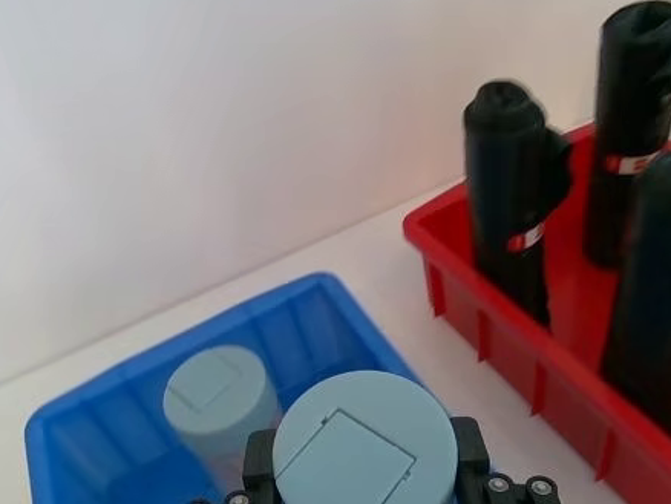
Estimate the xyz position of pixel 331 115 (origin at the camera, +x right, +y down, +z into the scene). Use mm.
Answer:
(-3, -95, 419)

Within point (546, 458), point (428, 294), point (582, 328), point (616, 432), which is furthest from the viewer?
point (428, 294)

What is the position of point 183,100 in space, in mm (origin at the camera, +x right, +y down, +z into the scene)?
(-92, -92, 366)

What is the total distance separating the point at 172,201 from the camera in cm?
39.8

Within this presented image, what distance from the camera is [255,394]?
0.266 metres

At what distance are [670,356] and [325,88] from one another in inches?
10.53

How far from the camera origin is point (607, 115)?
1.041 feet

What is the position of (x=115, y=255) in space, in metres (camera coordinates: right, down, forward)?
(-0.145, 0.002, 0.400)

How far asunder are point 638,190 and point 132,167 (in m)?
0.285

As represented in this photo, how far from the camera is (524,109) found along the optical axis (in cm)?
26.4

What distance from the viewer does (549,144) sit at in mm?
273

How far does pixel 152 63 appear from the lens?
1.136ft

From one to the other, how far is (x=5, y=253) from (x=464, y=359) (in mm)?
286

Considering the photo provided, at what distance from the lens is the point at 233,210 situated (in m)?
0.424

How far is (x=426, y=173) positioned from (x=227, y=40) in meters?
0.200

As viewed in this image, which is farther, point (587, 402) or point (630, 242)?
point (587, 402)

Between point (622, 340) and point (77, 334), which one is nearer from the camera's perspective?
point (622, 340)

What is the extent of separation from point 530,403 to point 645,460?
10.1 centimetres

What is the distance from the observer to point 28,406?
396mm

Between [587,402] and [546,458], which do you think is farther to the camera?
[546,458]

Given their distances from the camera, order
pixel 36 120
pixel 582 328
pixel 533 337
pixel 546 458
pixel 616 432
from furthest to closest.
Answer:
pixel 582 328, pixel 36 120, pixel 546 458, pixel 533 337, pixel 616 432

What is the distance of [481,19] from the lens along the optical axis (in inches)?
17.01

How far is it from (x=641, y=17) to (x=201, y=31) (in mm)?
237
